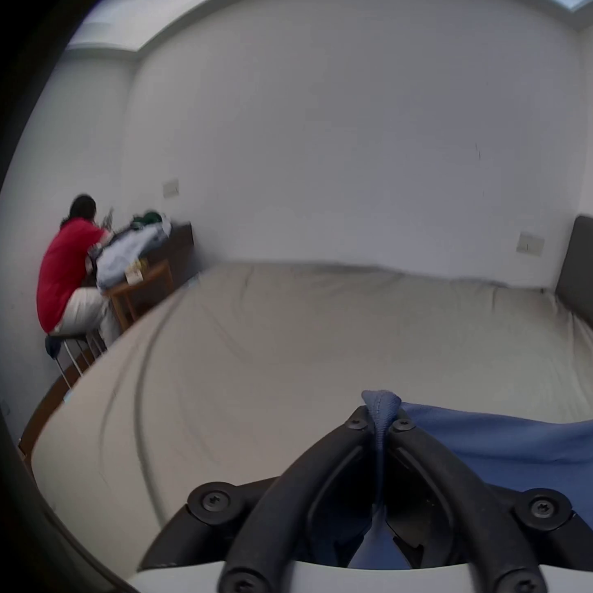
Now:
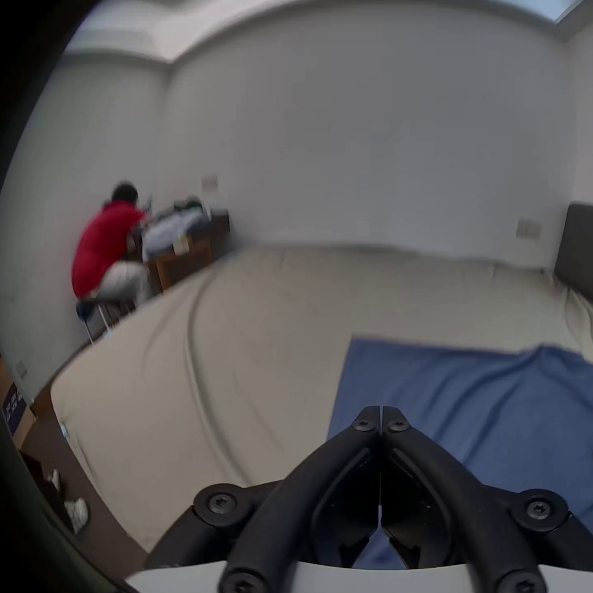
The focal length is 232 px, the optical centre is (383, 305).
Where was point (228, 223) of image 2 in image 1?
[192, 237]
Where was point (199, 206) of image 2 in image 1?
[157, 221]
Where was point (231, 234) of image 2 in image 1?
[195, 250]
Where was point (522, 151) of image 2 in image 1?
[528, 155]
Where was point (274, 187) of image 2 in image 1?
[239, 195]
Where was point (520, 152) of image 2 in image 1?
[526, 156]
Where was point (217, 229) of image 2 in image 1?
[180, 243]
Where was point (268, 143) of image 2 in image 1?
[232, 144]
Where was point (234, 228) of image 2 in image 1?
[198, 242]
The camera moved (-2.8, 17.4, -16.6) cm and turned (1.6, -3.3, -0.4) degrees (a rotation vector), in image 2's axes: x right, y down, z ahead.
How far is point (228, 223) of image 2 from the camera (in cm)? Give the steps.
In image 1: (192, 237)
Lens distortion: too large to triangulate
Depth ~ 135.6 cm
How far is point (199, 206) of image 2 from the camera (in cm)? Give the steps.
In image 1: (157, 221)
Lens distortion: too large to triangulate
Depth ~ 109.0 cm
